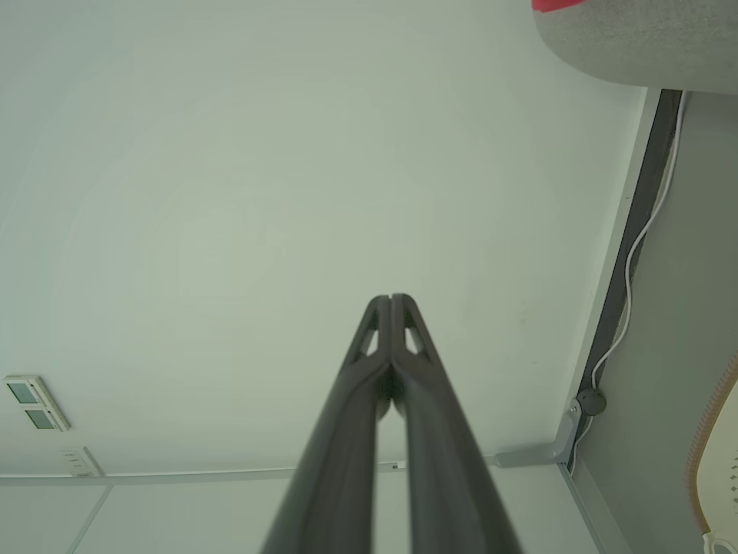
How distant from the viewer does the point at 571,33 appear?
317 mm

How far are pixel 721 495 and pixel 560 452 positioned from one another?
1.639 feet

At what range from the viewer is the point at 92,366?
0.763 metres

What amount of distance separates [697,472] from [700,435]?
4.9cm

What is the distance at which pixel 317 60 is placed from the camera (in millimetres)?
525

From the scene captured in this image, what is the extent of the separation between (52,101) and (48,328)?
0.425m

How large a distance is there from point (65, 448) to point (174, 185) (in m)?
0.728

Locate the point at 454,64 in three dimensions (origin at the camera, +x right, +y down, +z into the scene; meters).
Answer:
(0.123, -0.306, 0.535)

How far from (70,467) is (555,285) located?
1.179 metres

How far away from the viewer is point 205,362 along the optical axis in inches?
30.21

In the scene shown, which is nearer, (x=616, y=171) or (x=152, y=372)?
(x=616, y=171)

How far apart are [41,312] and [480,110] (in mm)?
850

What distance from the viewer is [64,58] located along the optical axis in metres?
0.509

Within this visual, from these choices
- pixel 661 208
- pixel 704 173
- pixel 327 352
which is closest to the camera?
pixel 704 173

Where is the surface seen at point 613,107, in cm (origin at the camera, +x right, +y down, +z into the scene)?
(37.9, -26.3, 56.6)

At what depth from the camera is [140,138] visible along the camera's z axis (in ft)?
1.853

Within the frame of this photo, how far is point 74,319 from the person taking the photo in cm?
70.9

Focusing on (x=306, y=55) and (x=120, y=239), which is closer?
(x=306, y=55)

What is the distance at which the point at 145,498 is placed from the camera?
0.878 metres

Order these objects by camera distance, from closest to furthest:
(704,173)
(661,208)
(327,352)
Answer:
(704,173), (661,208), (327,352)

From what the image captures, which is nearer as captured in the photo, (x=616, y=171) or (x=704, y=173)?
(x=704, y=173)

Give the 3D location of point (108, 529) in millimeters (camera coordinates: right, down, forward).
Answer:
(-568, 552, 817)

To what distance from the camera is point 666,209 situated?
59.6 centimetres
